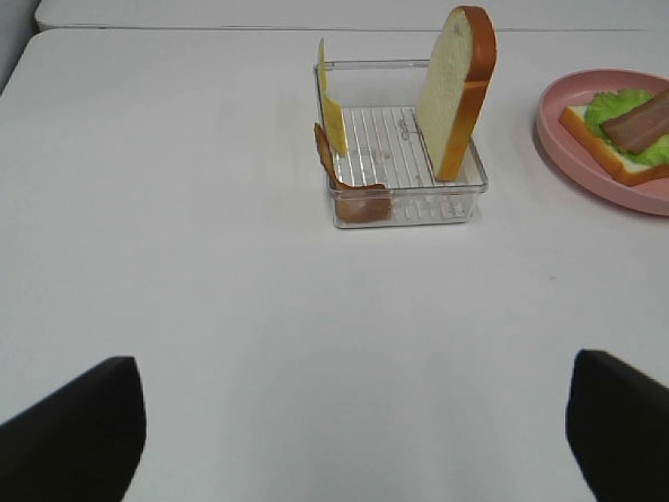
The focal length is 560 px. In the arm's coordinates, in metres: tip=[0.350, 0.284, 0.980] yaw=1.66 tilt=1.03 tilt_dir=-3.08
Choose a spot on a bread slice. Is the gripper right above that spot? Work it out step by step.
Bread slice: pixel (461, 64)
Going straight down, the gripper lands: below the picture
Error right in the picture ≈ 0.098 m
Error up in the picture ≈ 0.354 m
Picture right, in the arm's axes = (cos(yaw), sin(yaw)) = (cos(1.66), sin(1.66)) = (-0.089, 0.996)
Picture up, in the arm's axes = (-sin(yaw), cos(yaw)) = (-0.996, -0.089)
Move = error right * picture right + error up * picture up = 0.098 * (-0.089, 0.996) + 0.354 * (-0.996, -0.089) = (-0.361, 0.066) m
Goal = tip + move = (0.350, 0.284) + (-0.361, 0.066) = (-0.011, 0.350) m
Distance to move = sqrt((-0.361)^2 + 0.066^2) = 0.367 m
Lined up (within 0.02 m)? 0.367 >= 0.02, so no
